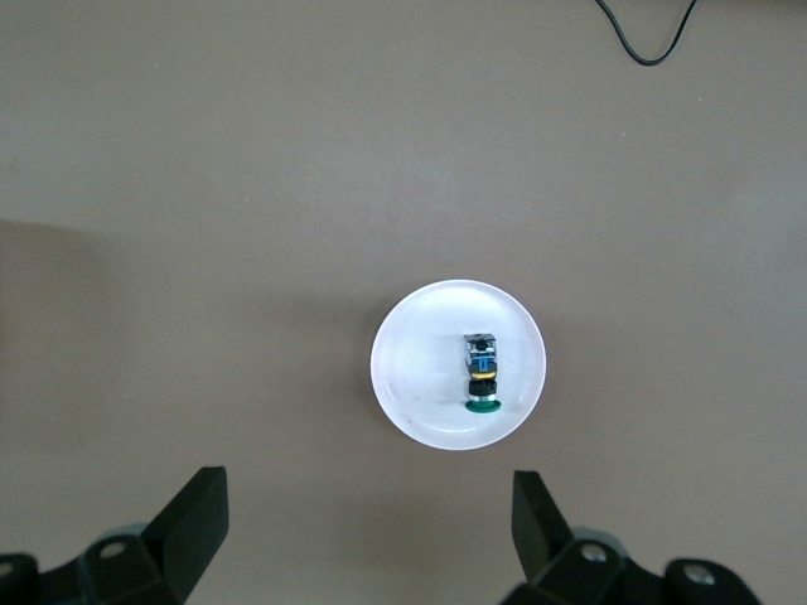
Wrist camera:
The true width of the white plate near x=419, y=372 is 7.3 inches.
